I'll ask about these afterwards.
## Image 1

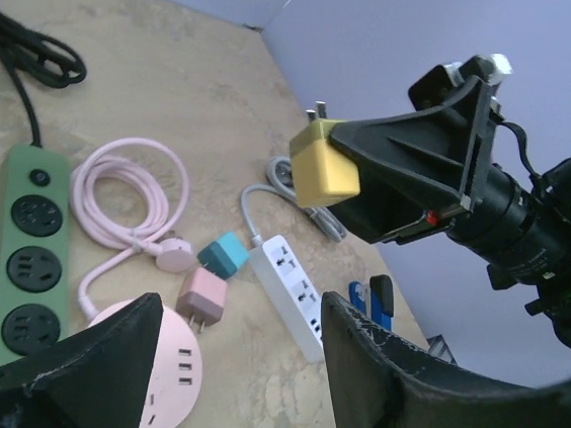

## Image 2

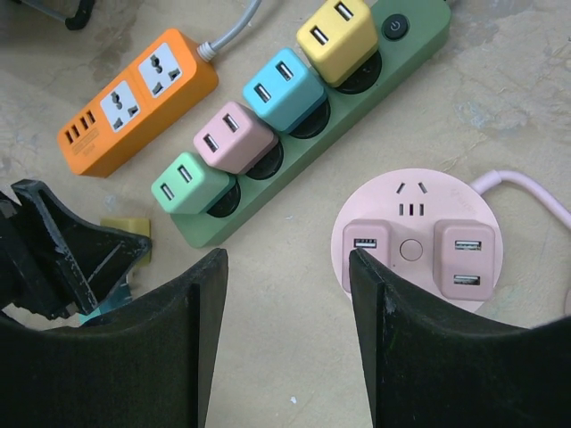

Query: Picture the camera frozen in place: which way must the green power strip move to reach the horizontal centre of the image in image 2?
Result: left
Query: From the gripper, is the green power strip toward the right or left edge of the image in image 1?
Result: left
